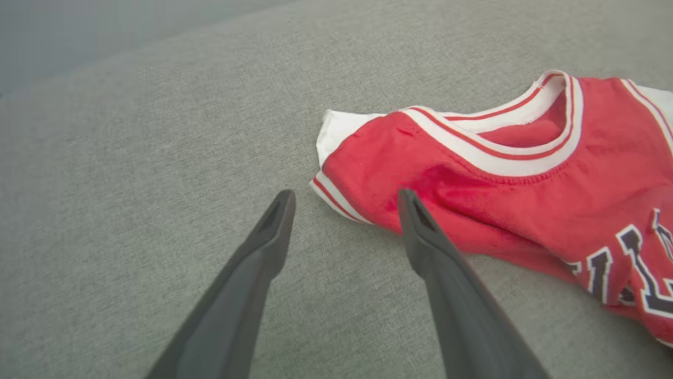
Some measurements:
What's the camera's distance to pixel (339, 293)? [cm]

15.1 centimeters

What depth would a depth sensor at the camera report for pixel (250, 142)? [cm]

18.3 centimeters

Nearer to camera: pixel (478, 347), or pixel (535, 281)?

Pixel (478, 347)

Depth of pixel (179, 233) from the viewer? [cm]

15.9 centimeters

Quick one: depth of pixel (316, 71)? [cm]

21.2 centimeters

